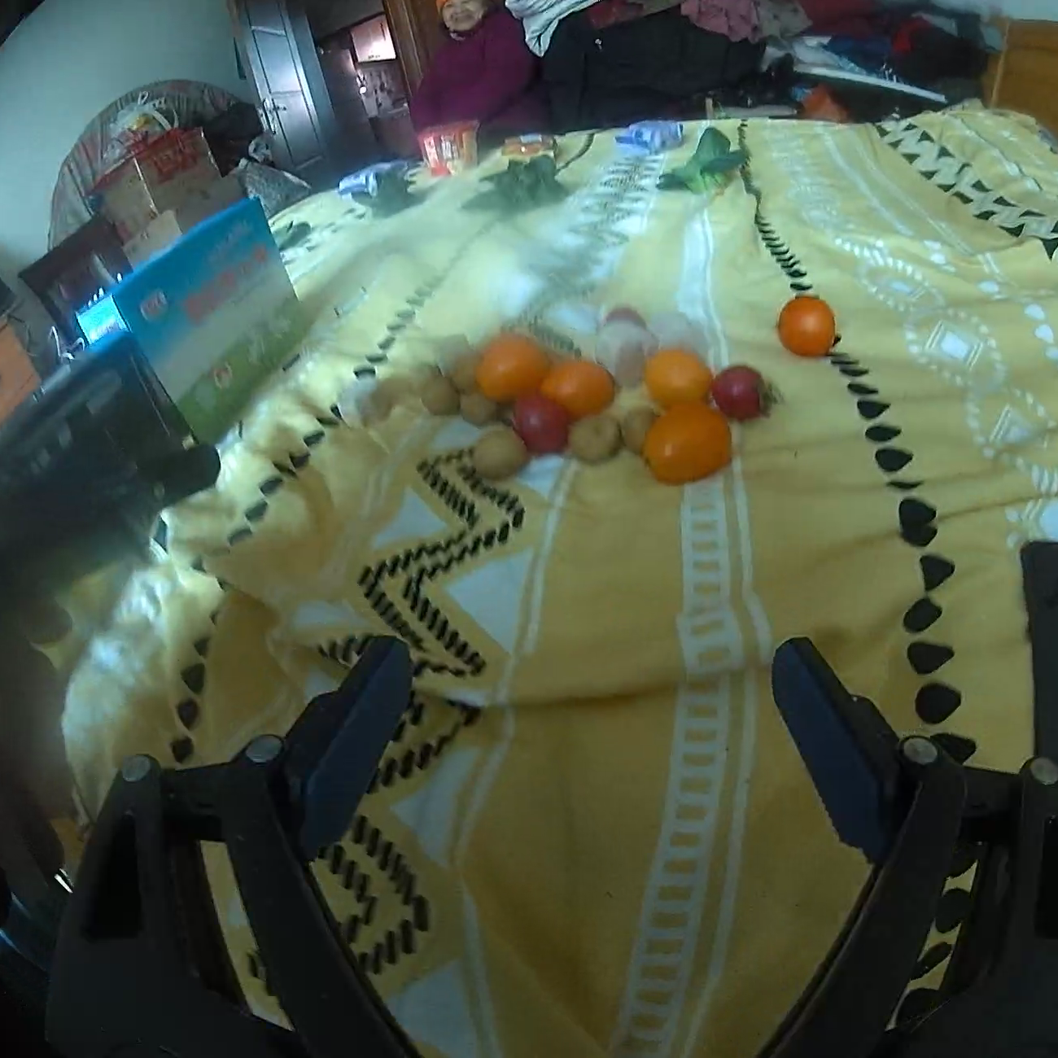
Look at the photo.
In camera directions, the brown fruit at <593, 439> must be moved to the tomato at <688, 442> by 4.0 cm right, 0.5 cm down and 2.8 cm back.
The position of the red fruit at <539, 420>, relative to the brown fruit at <593, 439> in the camera's left/right, up/down and forward/back directions, is 2.6 cm left, 1.0 cm up and 0.4 cm forward.
